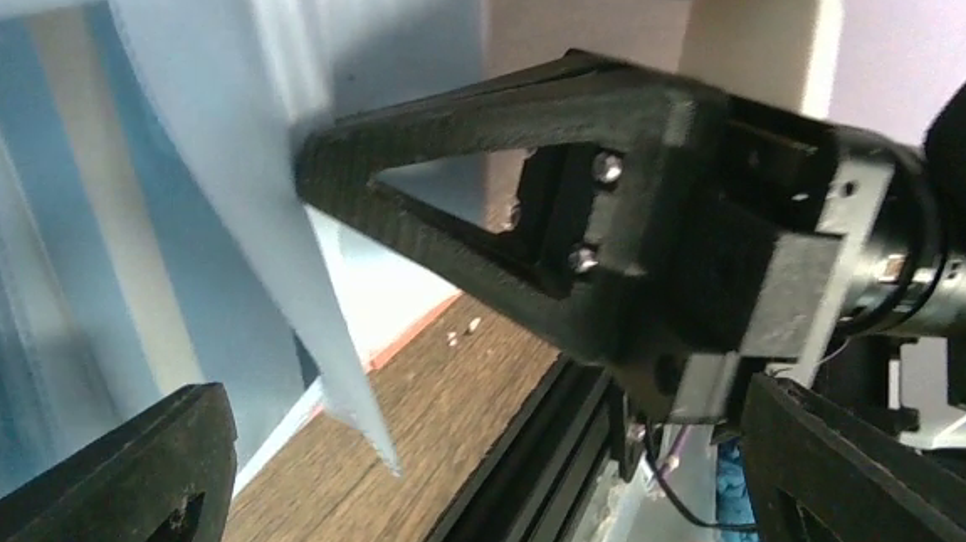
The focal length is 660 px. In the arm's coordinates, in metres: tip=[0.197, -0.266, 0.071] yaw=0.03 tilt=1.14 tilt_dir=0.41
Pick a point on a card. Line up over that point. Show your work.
Card: pixel (57, 208)
Where the gripper would land: (201, 356)
Offset right in the image ~ -0.023 m
Offset up in the image ~ 0.031 m
Image right, in the arm's axes = (cos(yaw), sin(yaw)) = (cos(0.03), sin(0.03)) = (1.000, 0.030)
Image up, in the arm's axes = (-sin(yaw), cos(yaw)) = (-0.030, 1.000)
Move = offset right * image right + offset up * image up = -0.023 * (1.000, 0.030) + 0.031 * (-0.030, 1.000) = (-0.024, 0.030) m
Target = tip + move = (0.197, -0.266) + (-0.024, 0.030) = (0.173, -0.236) m
Length of the move = sqrt((-0.024)**2 + 0.030**2) = 0.038 m
Already lined up (within 0.02 m)? 0.038 >= 0.02, so no
